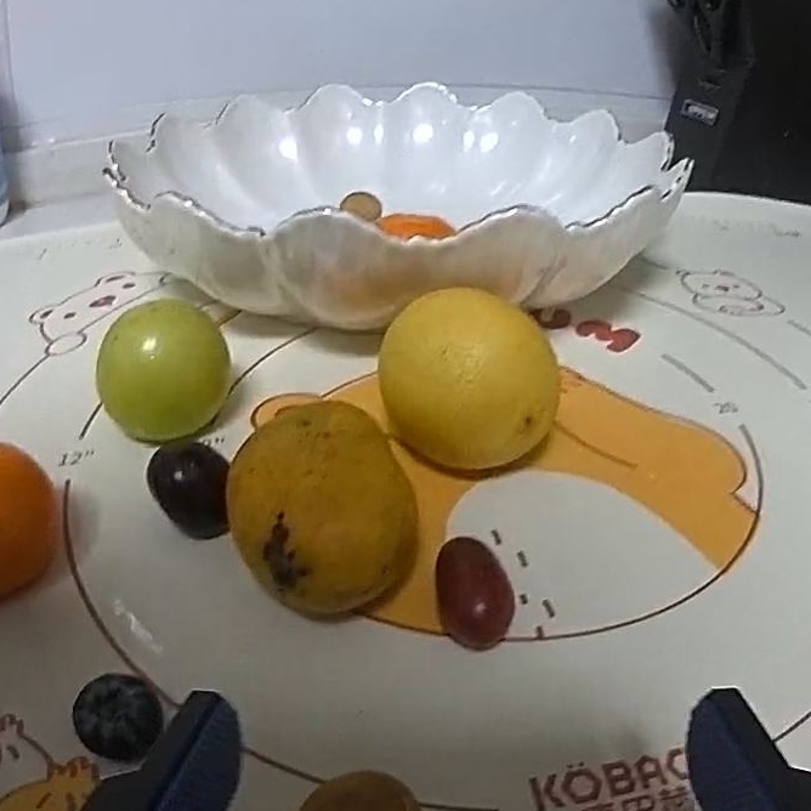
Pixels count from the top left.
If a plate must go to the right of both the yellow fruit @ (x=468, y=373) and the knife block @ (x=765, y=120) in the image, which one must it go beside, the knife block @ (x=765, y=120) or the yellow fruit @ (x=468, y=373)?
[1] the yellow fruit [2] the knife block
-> 2
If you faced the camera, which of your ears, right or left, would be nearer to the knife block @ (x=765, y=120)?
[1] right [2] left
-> 2
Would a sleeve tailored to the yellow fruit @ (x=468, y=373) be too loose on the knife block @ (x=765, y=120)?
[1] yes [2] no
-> 2
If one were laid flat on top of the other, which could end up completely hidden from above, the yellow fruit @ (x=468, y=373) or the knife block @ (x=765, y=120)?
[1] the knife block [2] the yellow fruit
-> 2
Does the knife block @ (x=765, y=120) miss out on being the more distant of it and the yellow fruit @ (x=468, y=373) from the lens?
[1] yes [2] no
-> 2
